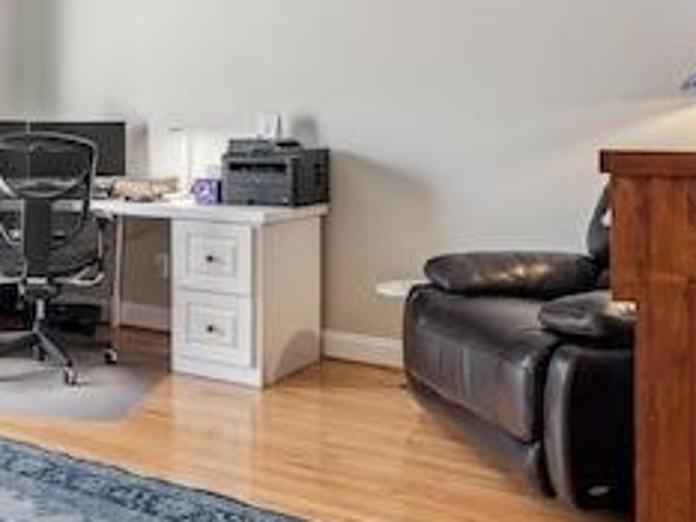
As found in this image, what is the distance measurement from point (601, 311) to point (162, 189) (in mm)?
2334

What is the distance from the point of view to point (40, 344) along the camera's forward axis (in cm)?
390

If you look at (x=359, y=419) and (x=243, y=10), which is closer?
(x=359, y=419)

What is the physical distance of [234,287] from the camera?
3.82 metres

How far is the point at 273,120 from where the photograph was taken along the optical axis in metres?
4.26

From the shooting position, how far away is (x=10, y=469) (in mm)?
2667

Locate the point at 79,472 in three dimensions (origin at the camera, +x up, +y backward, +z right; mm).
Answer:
(-649, -2701, -823)

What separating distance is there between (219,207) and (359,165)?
0.75 metres

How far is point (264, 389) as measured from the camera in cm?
382

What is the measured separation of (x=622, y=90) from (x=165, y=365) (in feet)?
7.30

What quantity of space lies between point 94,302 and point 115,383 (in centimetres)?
116

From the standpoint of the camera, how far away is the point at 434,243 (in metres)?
4.17

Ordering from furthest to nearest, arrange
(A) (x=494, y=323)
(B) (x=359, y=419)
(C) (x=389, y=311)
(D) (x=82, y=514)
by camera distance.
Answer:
1. (C) (x=389, y=311)
2. (B) (x=359, y=419)
3. (A) (x=494, y=323)
4. (D) (x=82, y=514)

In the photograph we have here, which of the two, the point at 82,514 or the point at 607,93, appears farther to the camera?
the point at 607,93

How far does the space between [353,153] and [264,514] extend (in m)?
2.09

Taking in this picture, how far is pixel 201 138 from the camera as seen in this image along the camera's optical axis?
4.56 metres

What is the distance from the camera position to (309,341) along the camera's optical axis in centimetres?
424

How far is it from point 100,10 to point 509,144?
7.64 feet

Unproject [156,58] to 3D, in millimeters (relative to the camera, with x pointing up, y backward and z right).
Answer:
(1090, -4612, -1020)

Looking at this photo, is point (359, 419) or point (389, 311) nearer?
point (359, 419)

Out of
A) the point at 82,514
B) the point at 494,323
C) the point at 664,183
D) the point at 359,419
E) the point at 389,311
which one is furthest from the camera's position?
the point at 389,311

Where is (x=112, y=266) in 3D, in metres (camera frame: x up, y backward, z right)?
(-0.05, -4.83, -1.31)

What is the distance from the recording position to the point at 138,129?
4709 millimetres
